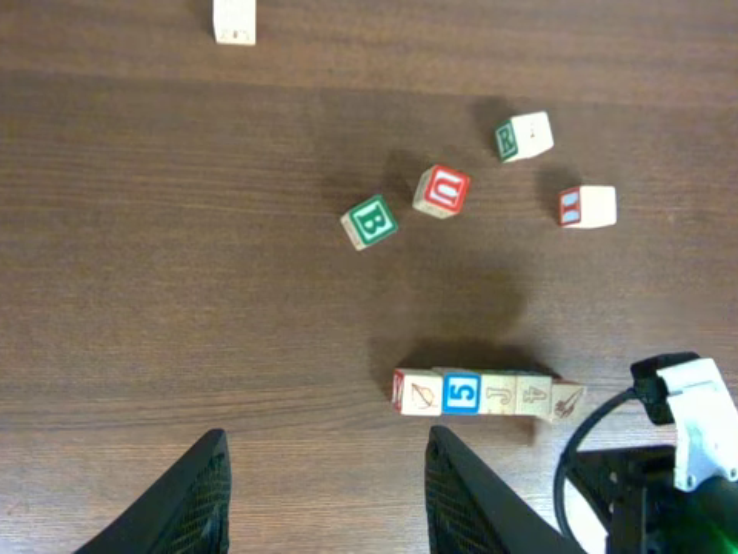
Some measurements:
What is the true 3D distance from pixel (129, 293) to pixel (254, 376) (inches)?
4.5 inches
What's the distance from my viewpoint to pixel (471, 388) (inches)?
15.2 inches
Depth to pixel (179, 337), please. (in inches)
14.6 inches
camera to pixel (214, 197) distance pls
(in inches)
15.0 inches
